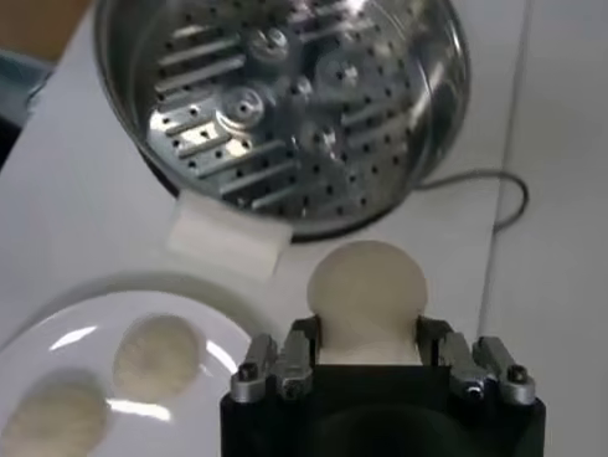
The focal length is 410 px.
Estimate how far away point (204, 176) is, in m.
0.357
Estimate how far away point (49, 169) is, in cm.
46.5
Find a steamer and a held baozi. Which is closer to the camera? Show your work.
Steamer: at (282, 107), depth ≈ 38.6 cm
Held baozi: at (366, 298), depth ≈ 23.0 cm
Comparison: 23.0 < 38.6
Closer: held baozi
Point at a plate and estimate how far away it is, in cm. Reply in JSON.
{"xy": [72, 329], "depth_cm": 41.9}
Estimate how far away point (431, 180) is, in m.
0.568
